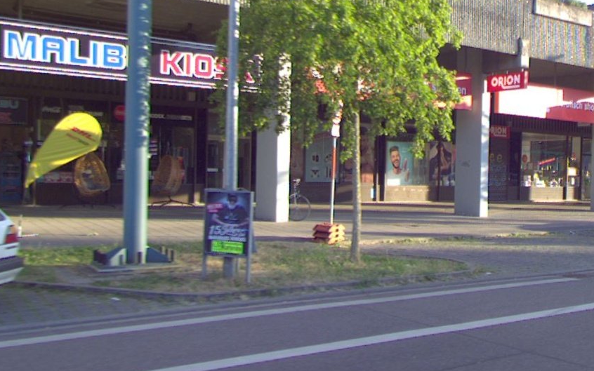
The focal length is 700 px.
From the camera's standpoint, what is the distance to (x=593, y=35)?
70.9 ft

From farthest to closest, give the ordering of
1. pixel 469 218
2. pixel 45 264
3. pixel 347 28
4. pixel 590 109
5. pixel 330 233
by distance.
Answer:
1. pixel 590 109
2. pixel 469 218
3. pixel 330 233
4. pixel 45 264
5. pixel 347 28

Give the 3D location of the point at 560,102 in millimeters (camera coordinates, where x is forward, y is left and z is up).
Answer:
(23098, -9074, 2738)

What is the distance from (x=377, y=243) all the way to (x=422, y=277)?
414 cm

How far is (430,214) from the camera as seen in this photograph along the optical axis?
21003 millimetres

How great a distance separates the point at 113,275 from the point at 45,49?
7306 millimetres

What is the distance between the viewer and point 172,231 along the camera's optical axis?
1507 cm

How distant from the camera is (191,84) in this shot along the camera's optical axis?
55.1 feet

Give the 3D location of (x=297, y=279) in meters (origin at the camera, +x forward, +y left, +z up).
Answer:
(9.97, -0.03, -1.29)

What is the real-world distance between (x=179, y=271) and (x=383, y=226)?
7.92 meters

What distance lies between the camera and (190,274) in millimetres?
10033

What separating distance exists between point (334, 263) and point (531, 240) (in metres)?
6.49

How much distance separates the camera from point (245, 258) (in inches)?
457

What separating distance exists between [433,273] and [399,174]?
55.5 ft

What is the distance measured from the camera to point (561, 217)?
21.1 m

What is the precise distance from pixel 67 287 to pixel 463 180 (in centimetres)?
1534

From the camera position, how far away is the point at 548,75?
27.9m

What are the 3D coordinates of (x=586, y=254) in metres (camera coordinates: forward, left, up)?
(13.66, -5.91, -1.36)

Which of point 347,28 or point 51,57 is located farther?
point 51,57

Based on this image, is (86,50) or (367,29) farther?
(86,50)

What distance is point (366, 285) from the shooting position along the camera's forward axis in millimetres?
9933

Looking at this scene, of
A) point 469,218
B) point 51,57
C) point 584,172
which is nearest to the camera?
point 51,57

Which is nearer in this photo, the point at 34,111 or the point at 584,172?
the point at 34,111
